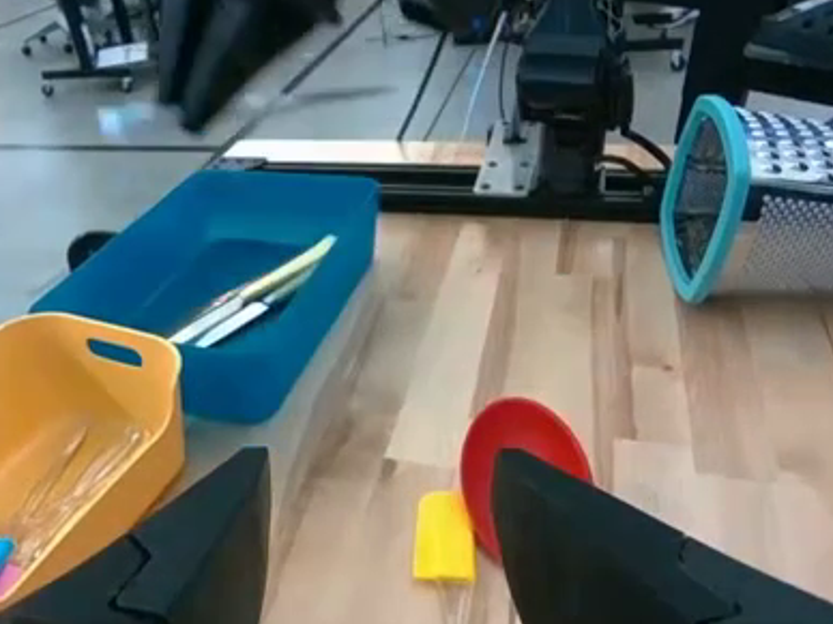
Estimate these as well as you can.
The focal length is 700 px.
If we only count the gripper's forward direction, how far is the red spoon at x=516, y=423 from the fingertips?
(1) 35.5 centimeters
(2) 24.0 centimeters
(2)

lateral offset of the red spoon at x=516, y=423 from the gripper fingers?
(1) right: 9.4 centimeters
(2) left: 9.4 centimeters
(1)

